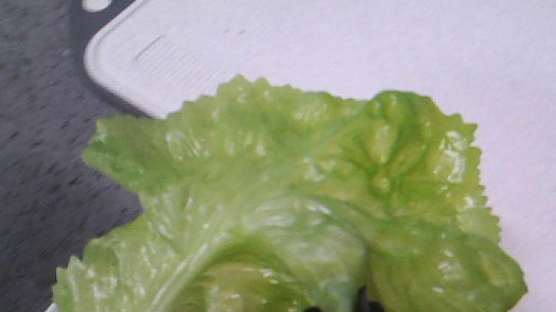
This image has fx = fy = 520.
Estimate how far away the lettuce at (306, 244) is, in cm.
14.2
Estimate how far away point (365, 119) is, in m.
0.150
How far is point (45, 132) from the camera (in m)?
0.280
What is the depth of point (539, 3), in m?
0.316
